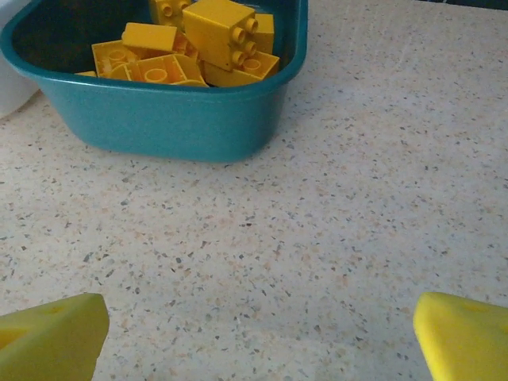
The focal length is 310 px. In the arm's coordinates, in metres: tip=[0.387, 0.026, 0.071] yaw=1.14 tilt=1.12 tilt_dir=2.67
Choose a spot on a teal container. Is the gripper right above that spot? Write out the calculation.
Teal container: pixel (175, 122)
Spot straight below the gripper: (250, 351)
Offset right in the image: about -0.042 m
Offset up in the image: about 0.098 m
Image right, in the arm's axes = (cos(yaw), sin(yaw)) = (cos(1.14), sin(1.14)) = (0.418, 0.909)
Image up, in the arm's axes = (-sin(yaw), cos(yaw)) = (-0.909, 0.418)
Move = offset right * image right + offset up * image up = -0.042 * (0.418, 0.909) + 0.098 * (-0.909, 0.418) = (-0.107, 0.003) m
Goal = tip + move = (0.387, 0.026) + (-0.107, 0.003) = (0.280, 0.029) m
Distance to move = sqrt((-0.107)^2 + 0.003^2) = 0.107 m
Lined up (within 0.02 m)? 0.107 >= 0.02, so no
